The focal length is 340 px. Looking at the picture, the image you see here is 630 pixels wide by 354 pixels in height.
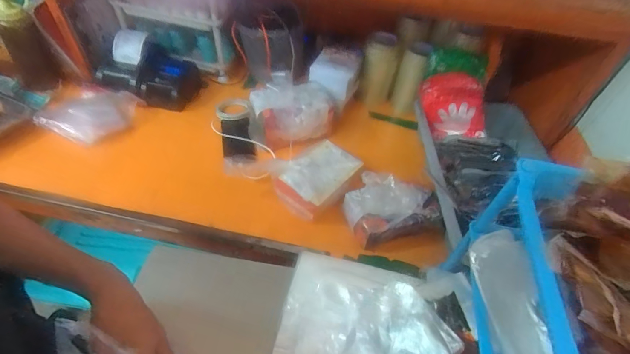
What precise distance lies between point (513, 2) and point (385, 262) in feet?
1.775

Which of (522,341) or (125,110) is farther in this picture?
(125,110)

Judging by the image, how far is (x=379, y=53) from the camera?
91.8 centimetres

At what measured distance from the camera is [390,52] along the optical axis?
2.997ft

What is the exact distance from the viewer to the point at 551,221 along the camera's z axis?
0.375m

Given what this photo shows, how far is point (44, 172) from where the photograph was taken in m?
0.868

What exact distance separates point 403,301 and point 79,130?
2.711ft

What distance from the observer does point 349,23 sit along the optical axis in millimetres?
1005

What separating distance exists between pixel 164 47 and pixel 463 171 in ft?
3.195

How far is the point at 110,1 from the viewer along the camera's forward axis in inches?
37.30

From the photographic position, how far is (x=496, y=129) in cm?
88.3

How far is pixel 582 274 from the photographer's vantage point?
0.329 metres

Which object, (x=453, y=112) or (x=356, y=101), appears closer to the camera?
(x=453, y=112)

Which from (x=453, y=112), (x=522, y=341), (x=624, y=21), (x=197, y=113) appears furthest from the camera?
(x=197, y=113)

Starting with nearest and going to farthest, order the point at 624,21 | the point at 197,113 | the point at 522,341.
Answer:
1. the point at 522,341
2. the point at 624,21
3. the point at 197,113

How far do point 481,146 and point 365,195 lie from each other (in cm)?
38.1

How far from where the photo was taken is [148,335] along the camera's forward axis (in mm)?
427

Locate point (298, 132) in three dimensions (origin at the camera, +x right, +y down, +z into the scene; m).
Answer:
(-0.040, -0.109, 0.840)

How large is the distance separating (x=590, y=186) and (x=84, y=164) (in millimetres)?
1066

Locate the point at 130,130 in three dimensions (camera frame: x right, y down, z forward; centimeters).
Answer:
(-49.0, -12.3, 90.6)

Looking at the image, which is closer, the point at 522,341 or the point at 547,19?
the point at 522,341

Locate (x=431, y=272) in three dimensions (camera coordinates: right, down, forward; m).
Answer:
(0.205, 0.168, 0.601)

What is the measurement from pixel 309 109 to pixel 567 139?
0.590 m
